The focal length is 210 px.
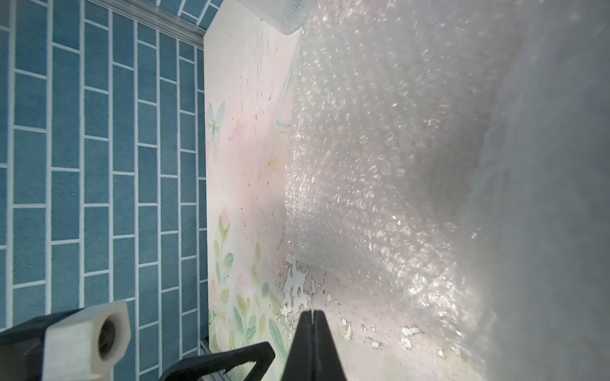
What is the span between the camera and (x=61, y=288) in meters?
0.381

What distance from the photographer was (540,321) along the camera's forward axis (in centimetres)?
11.3

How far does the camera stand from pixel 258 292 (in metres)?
0.335

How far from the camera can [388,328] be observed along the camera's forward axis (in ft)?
0.582

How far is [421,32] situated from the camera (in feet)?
0.517

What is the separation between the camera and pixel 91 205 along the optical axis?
415mm

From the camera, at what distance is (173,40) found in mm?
525

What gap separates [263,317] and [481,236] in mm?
296

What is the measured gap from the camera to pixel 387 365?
17.8 centimetres

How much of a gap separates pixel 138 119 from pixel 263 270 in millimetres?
434

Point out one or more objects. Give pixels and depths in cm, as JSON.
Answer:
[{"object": "roll", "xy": [545, 197], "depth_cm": 11.2}]

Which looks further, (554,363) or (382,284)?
(382,284)

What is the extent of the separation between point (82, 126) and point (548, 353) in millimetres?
669

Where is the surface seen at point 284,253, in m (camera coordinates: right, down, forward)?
(-0.030, 0.069, 0.284)

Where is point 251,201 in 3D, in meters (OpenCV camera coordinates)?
(-0.092, 0.007, 0.353)

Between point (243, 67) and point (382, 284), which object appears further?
point (243, 67)

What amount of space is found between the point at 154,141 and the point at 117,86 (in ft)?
0.391

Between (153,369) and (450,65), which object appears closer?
(450,65)
